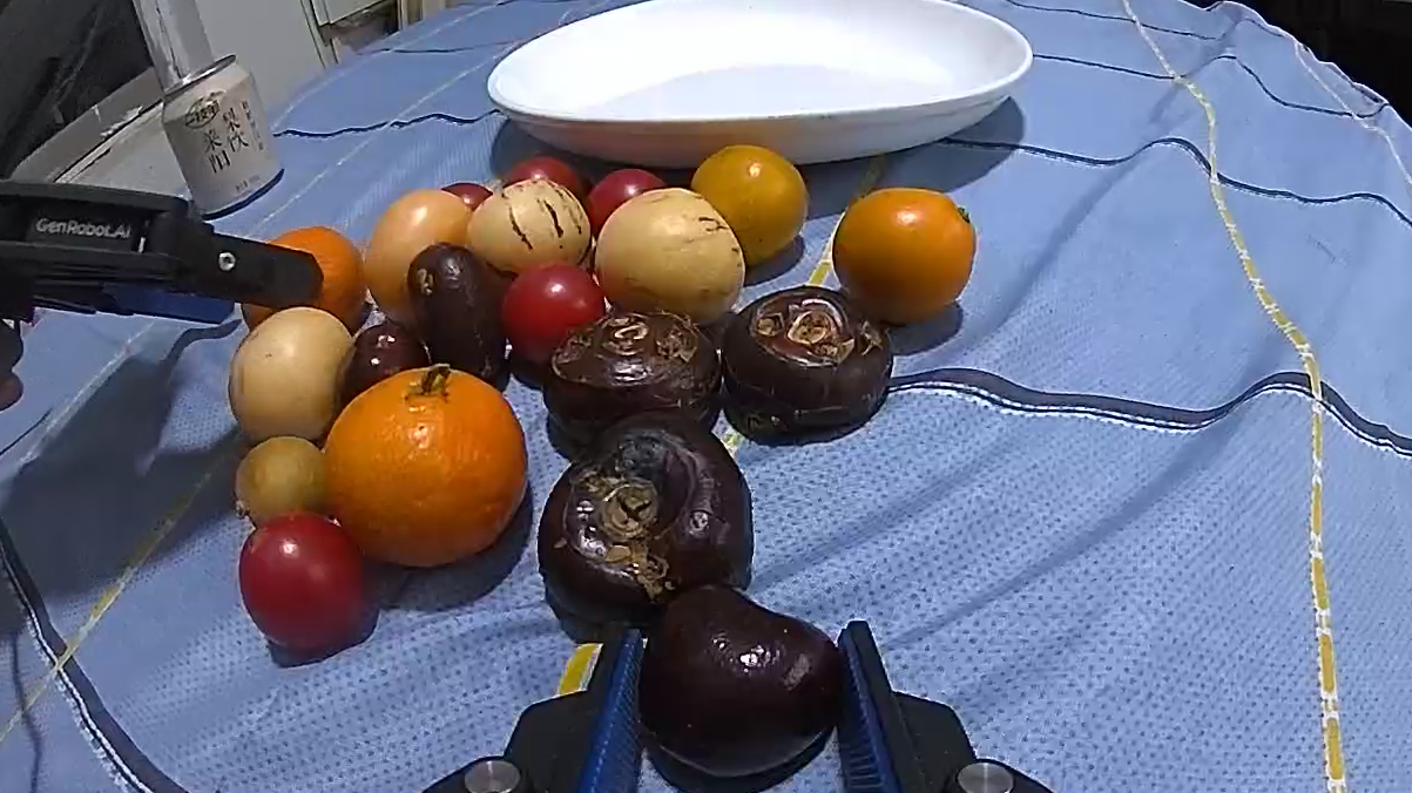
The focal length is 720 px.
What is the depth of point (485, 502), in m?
0.139
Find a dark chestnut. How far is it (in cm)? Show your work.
Pixel: (649, 516)
Endpoints: (540, 562), (740, 476)
Size in the image = sqrt((740 - 540)**2 + (562 - 476)**2) = 218 px
Actual size ~ 4.3 cm
Depth = focal length * actual size / size in the image = 720 * 4.3 / 218 = 14.2 cm
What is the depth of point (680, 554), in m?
0.131
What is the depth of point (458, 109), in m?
0.377
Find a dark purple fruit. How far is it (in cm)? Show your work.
Pixel: (805, 364)
Endpoints: (725, 371), (890, 348)
Size in the image = sqrt((890 - 725)**2 + (371 - 348)**2) = 167 px
Actual size ~ 4.0 cm
Depth = focal length * actual size / size in the image = 720 * 4.0 / 167 = 17.2 cm
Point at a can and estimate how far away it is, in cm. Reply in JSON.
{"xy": [224, 157], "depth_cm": 32.1}
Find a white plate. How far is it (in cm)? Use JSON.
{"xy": [811, 72], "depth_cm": 33.5}
